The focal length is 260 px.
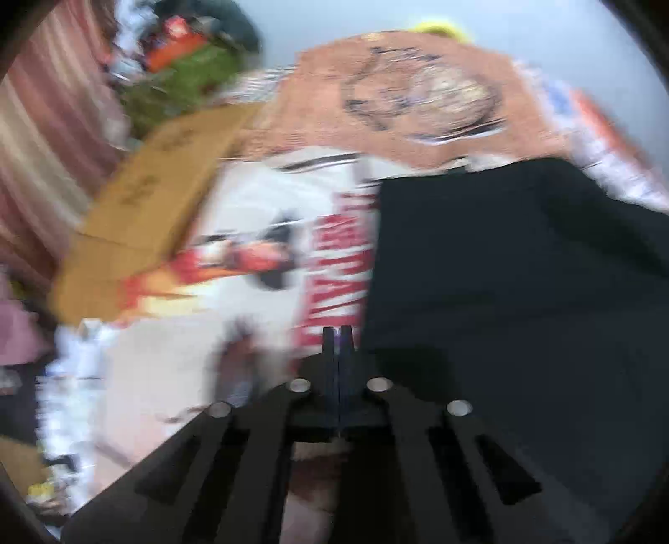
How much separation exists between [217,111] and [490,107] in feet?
1.686

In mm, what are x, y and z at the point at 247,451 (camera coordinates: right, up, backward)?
(-24, -48, -53)

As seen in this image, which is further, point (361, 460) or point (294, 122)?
point (294, 122)

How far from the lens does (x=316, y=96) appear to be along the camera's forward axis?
0.298 meters

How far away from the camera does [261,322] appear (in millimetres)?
140

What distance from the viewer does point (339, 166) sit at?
0.808 ft

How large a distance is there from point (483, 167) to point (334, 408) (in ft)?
0.745

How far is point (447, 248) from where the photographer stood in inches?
5.51

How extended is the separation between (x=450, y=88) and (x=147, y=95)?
4.296 ft

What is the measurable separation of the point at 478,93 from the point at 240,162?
315 millimetres

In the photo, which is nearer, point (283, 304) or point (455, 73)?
point (283, 304)

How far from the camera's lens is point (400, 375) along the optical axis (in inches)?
4.33

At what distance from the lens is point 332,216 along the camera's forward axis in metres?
0.207

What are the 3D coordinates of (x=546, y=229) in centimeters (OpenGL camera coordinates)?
(13.0, 2.5, -11.8)

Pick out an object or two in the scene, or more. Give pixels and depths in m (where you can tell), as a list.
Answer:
- bedspread (334, 259): 0.177 m
- clutter (183, 63)
- black cloth (522, 293)

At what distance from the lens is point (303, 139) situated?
10.12 inches

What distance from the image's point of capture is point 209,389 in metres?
0.111

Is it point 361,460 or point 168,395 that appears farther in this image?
point 168,395
